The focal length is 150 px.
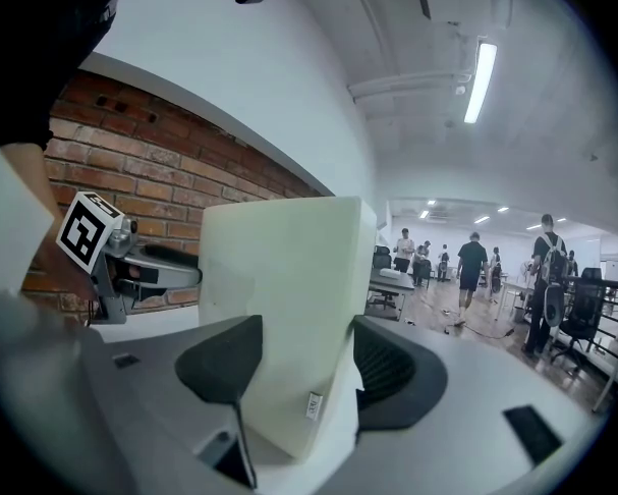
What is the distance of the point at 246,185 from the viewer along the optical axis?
0.640 metres

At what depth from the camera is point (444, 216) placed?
13.138 feet

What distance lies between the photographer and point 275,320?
0.318ft

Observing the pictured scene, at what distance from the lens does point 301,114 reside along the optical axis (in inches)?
26.56

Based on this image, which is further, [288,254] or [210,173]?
[210,173]

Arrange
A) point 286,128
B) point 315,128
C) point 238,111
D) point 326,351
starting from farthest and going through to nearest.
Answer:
1. point 315,128
2. point 286,128
3. point 238,111
4. point 326,351

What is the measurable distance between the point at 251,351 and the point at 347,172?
148.9 cm

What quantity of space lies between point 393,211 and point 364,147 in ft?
12.384

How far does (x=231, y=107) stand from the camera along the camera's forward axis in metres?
0.371

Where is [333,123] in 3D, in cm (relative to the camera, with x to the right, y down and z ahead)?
(19.5, -95.4, 99.1)

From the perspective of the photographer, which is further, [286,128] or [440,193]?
[440,193]

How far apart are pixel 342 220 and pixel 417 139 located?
3390 mm

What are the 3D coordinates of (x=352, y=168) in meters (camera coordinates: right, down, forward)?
(0.444, -0.791, 1.420)

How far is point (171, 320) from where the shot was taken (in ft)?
1.197

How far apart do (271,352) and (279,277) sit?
57 mm

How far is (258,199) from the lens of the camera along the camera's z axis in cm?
70.6

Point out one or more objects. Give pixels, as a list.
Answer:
- small label (312, 406)

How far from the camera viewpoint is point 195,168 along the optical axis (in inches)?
17.33
